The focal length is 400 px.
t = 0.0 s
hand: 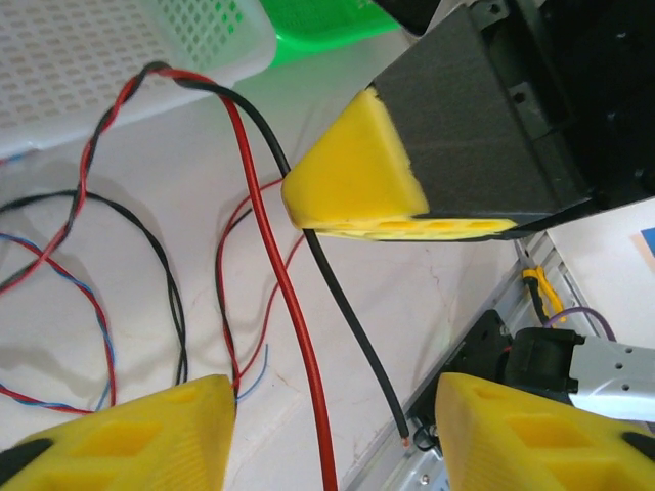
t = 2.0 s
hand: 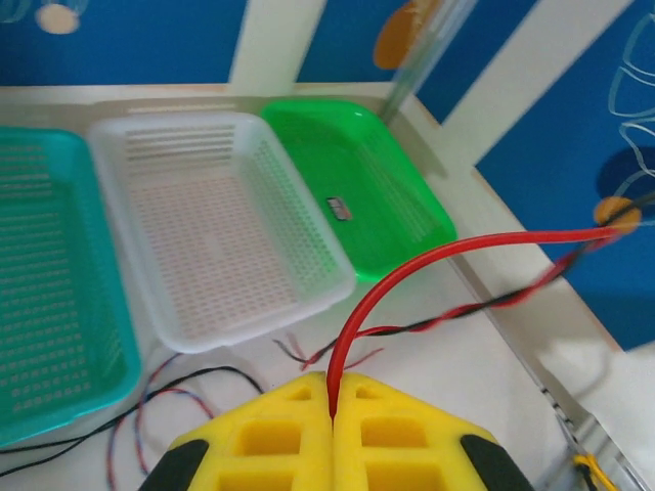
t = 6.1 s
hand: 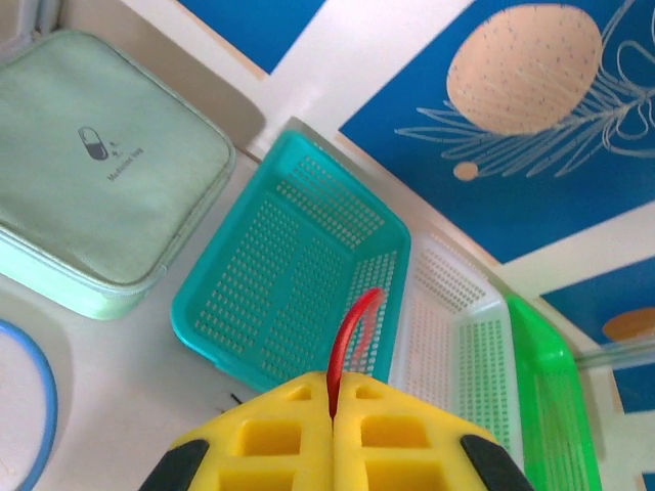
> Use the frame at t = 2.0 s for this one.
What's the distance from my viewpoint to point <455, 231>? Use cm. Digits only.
70.6
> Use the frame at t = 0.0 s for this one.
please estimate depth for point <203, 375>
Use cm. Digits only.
34.5
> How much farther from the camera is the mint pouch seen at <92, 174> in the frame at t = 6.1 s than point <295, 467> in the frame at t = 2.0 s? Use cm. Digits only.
32.4
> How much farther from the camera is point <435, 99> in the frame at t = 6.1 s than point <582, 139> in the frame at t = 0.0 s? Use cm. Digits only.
43.4
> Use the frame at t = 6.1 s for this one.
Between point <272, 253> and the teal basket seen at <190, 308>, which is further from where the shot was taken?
point <272, 253>
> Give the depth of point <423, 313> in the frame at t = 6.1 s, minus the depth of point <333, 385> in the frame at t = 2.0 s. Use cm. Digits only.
66.2
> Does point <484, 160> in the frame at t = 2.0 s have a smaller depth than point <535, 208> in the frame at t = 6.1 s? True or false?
false
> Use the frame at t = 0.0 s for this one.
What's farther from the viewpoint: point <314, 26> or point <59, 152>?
point <314, 26>
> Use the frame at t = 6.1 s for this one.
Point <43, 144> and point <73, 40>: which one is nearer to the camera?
point <43, 144>
